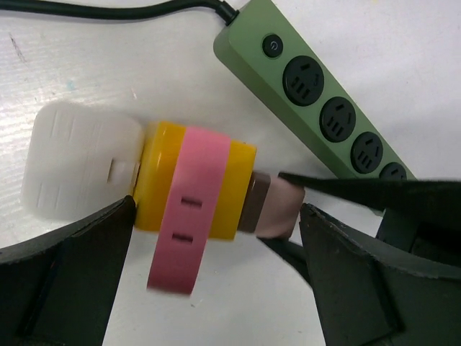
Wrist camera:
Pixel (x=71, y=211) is 27 mm above the work surface.
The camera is 212 mm above the work surface.
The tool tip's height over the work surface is 76 mm.
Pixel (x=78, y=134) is 28 mm above the work surface.
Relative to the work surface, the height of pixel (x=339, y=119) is 31 mm.
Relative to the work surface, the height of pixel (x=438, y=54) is 0 mm.
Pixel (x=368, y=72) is 0 mm above the work surface.
